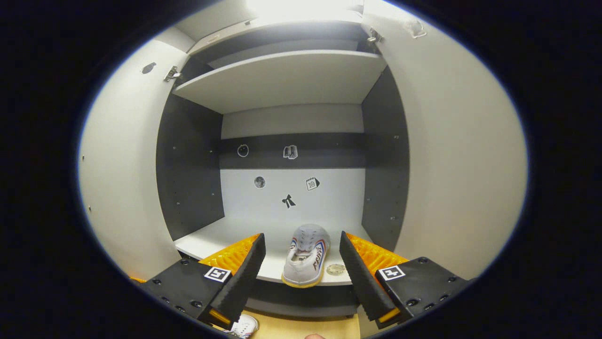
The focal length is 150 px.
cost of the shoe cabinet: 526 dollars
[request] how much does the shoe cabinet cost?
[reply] 526 dollars
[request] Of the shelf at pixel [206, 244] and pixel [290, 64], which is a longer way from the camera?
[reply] The shelf at pixel [206, 244]
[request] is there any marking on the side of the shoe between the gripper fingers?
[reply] yes, it has dark blue and red stripes on its side.
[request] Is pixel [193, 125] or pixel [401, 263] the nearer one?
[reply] Pixel [401, 263]
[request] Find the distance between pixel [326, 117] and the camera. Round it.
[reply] 0.43 m
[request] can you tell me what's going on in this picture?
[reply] a gripper with two orange and black fingers is reaching toward a light-coloured shoe in an open cabinet with white shelves and dark side panels.
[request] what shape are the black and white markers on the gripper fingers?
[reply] square
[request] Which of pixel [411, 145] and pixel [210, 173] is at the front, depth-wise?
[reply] Pixel [411, 145]
